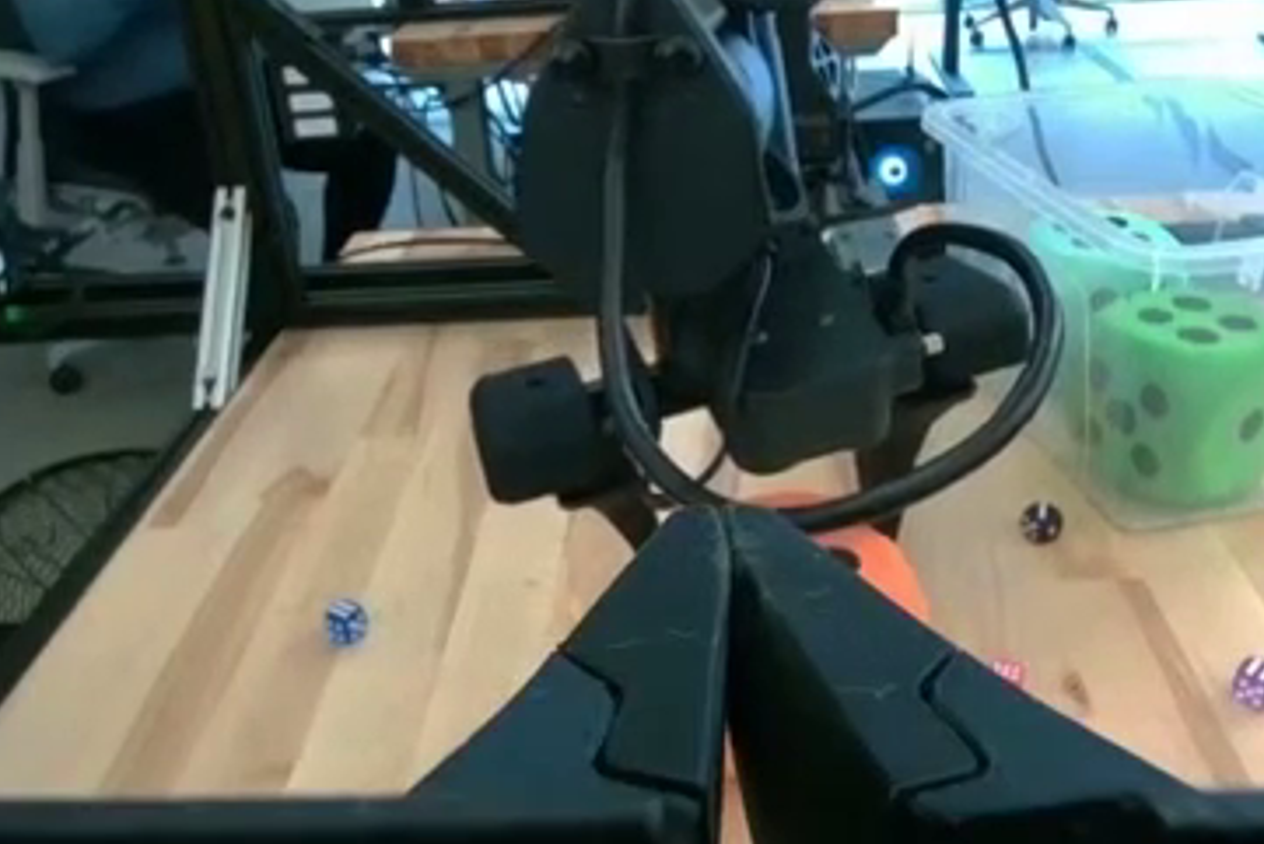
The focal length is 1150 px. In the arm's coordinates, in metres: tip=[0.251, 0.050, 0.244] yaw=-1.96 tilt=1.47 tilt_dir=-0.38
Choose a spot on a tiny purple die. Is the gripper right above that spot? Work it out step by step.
Tiny purple die: at (1255, 681)
Going straight down, the gripper lands: below the image
Error right in the image ~ 0.195 m
Error up in the image ~ 0.244 m
Image right, in the arm's axes = (cos(yaw), sin(yaw)) = (cos(-1.96), sin(-1.96)) = (-0.379, -0.925)
Image up, in the arm's axes = (-sin(yaw), cos(yaw)) = (0.925, -0.379)
Move = error right * image right + error up * image up = 0.195 * (-0.379, -0.925) + 0.244 * (0.925, -0.379) = (0.152, -0.273) m
Goal = tip + move = (0.251, 0.050) + (0.152, -0.273) = (0.403, -0.223) m
Length of the move = sqrt(0.152**2 + (-0.273)**2) = 0.312 m
Lined up (within 0.02 m)? 0.312 >= 0.02, so no
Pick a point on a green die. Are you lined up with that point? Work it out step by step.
Green die: at (1192, 386)
Going straight down, the gripper lands: below the image
Error right in the image ~ 0.211 m
Error up in the image ~ 0.351 m
Image right, in the arm's axes = (cos(yaw), sin(yaw)) = (cos(-1.96), sin(-1.96)) = (-0.379, -0.925)
Image up, in the arm's axes = (-sin(yaw), cos(yaw)) = (0.925, -0.379)
Move = error right * image right + error up * image up = 0.211 * (-0.379, -0.925) + 0.351 * (0.925, -0.379) = (0.245, -0.328) m
Goal = tip + move = (0.251, 0.050) + (0.245, -0.328) = (0.496, -0.278) m
Length of the move = sqrt(0.245**2 + (-0.328)**2) = 0.409 m
Lined up (within 0.02 m)? 0.409 >= 0.02, so no
